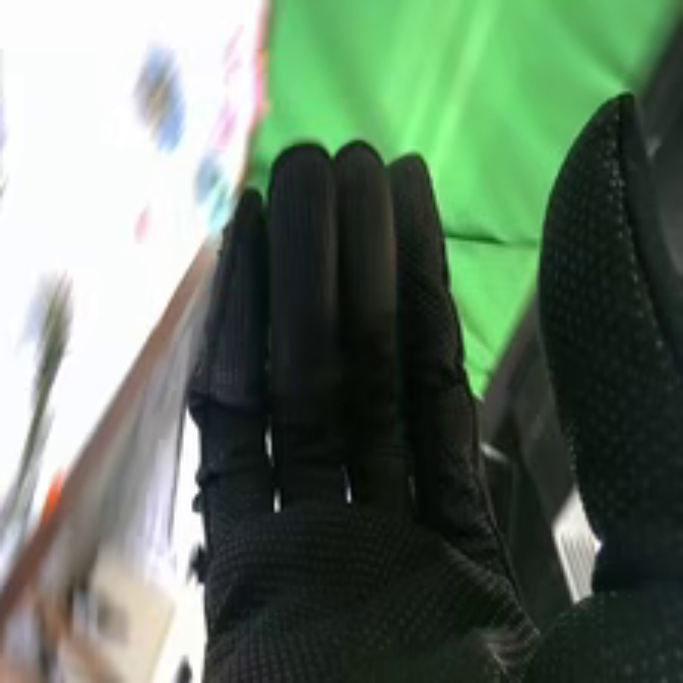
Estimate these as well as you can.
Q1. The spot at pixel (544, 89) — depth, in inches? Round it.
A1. 46 inches.

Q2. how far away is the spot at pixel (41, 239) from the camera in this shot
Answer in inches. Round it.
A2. 6 inches.

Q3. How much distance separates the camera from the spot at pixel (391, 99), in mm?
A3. 1252 millimeters.

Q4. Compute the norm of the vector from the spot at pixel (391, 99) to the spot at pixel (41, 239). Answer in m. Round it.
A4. 1.24 meters.

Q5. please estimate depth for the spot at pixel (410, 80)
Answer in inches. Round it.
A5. 48 inches.

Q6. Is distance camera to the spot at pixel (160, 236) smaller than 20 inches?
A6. Yes.

